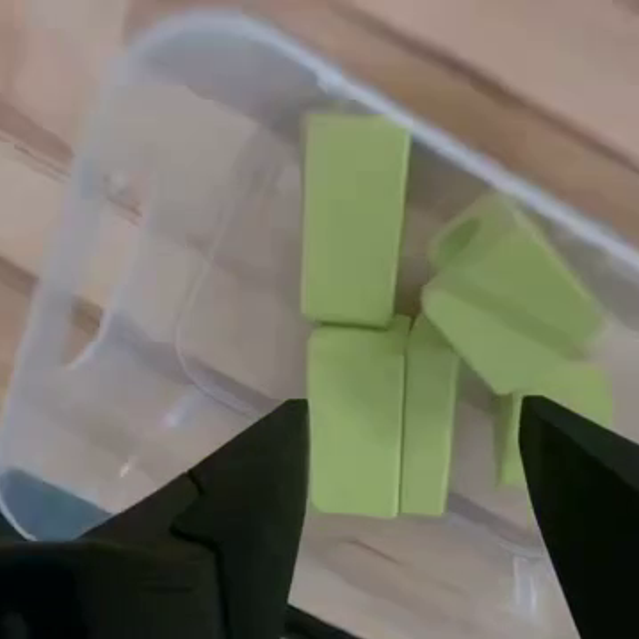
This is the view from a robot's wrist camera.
longest dimension the yellow-green block at x=356, y=212
Report lengths in inches.
2.4in

Tell me the width of the yellow-green block at x=356, y=212 in the real world. Report lengths in inches.
1.2in

Guess how far the yellow-green block at x=356, y=212 is from the lens. Report lengths in inches.
6.7in

